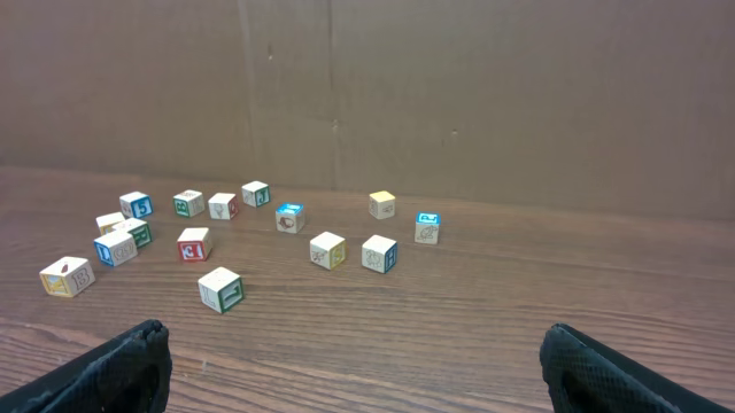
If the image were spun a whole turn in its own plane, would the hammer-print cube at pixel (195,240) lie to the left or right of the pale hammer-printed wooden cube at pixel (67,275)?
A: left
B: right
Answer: B
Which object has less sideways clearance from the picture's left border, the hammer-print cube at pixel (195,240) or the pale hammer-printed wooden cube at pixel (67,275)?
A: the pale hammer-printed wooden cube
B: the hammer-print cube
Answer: A
